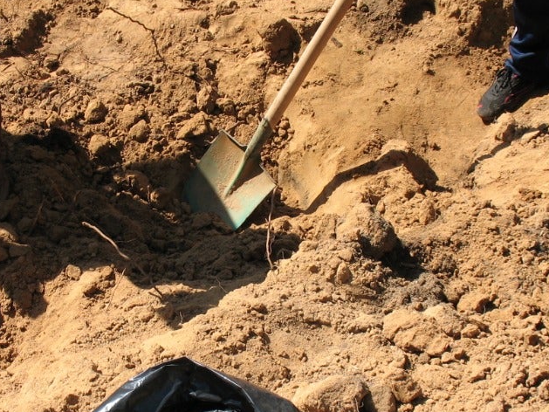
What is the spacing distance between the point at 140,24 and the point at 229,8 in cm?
43

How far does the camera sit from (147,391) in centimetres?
206

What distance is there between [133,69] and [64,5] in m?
0.62

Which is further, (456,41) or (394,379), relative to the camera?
(456,41)

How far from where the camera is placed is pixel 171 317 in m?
2.69

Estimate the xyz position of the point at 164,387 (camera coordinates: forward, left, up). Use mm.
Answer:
(2087, 288, -476)

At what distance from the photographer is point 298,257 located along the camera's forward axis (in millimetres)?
2833

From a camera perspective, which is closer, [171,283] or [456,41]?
[171,283]

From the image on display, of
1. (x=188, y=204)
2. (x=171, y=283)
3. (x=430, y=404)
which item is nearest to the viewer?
(x=430, y=404)

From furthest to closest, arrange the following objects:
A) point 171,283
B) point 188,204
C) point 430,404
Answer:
point 188,204
point 171,283
point 430,404

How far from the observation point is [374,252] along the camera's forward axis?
2.83 meters

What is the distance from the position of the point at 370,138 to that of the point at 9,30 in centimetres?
184

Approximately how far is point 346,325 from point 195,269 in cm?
67

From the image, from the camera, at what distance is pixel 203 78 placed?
3.77 meters

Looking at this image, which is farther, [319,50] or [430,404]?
[319,50]

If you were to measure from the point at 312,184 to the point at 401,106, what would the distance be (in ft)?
1.83

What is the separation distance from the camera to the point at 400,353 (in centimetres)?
248

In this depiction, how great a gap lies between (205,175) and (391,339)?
1.19m

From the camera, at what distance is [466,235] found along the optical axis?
9.58 ft

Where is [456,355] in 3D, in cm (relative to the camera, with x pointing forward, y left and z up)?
(249, -55, -45)

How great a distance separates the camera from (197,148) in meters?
3.59

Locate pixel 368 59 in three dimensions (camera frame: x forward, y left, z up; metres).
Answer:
(3.88, -0.43, 0.68)

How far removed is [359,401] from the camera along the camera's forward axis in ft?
7.56
